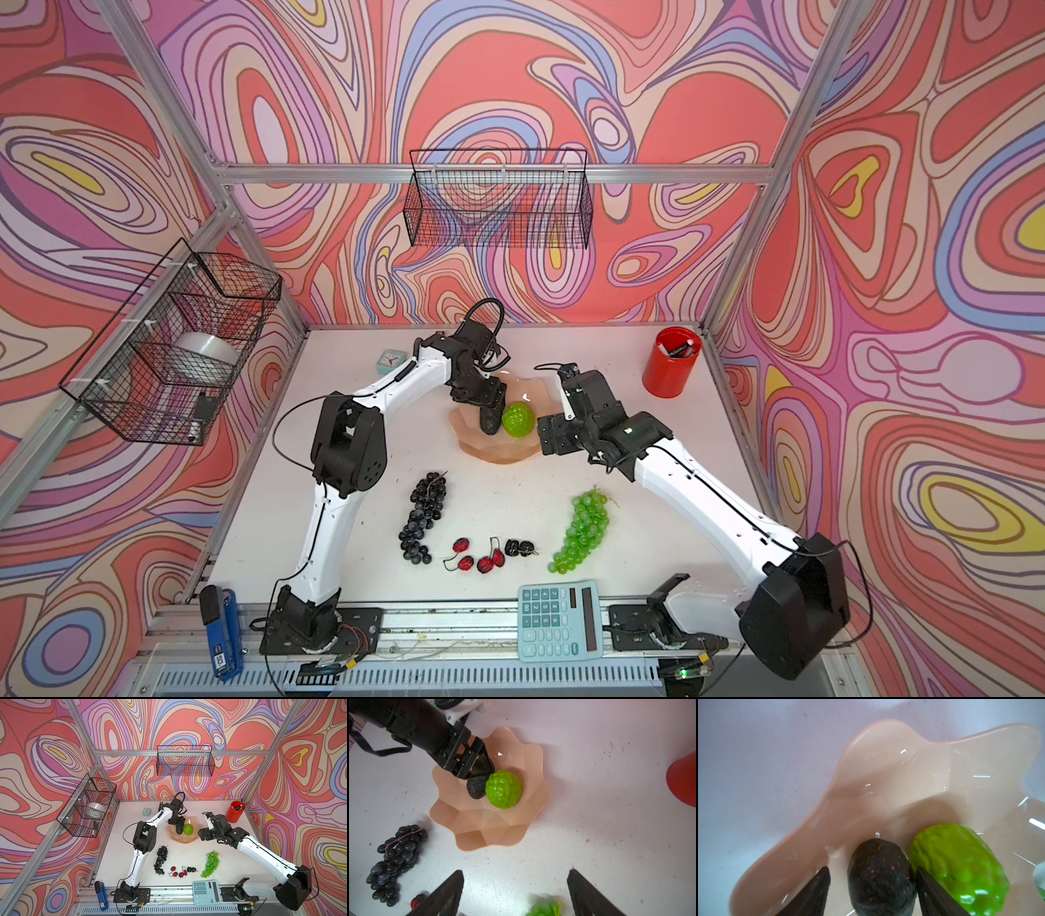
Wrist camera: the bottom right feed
**Question:** How far apart are the fingertips and the dark avocado @ <878, 877> in cm?
**Answer:** roughly 1.5 cm

